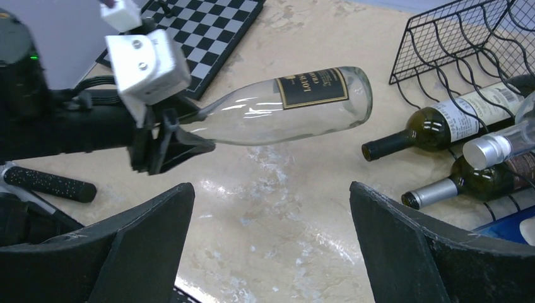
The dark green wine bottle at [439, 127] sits 0.362 metres from the gripper's fingertips.
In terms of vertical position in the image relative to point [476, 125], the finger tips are further down.
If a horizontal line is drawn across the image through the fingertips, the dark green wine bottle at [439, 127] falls above it.
